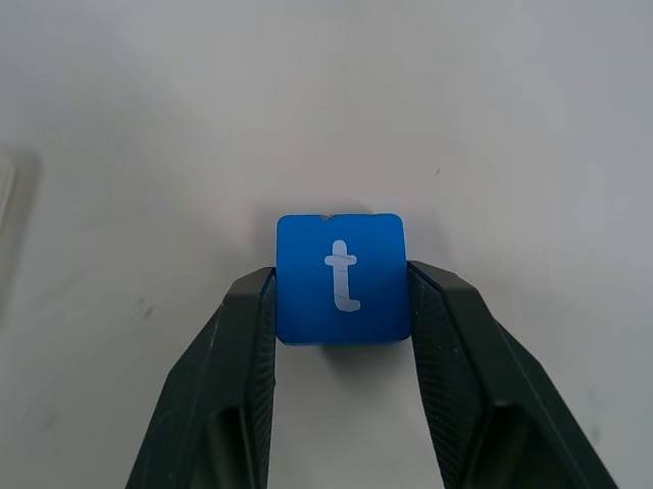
depth of the spot at pixel (x=253, y=202)
Answer: approximately 5.0 in
How far is the spot at pixel (x=264, y=278) from me, looking through this camera?
Answer: approximately 3.4 in
Find the distance between the spot at pixel (x=424, y=333) and the camera.
Answer: approximately 3.3 in
How far is the spot at pixel (x=377, y=224) from me, looking through this camera?
Answer: approximately 4.0 in
I want to know how far the spot at pixel (x=379, y=198) is from the camera.
Answer: approximately 5.0 in
Check if the spot at pixel (x=340, y=301) is closer to camera than the spot at pixel (x=476, y=299). Yes or no?
Answer: no
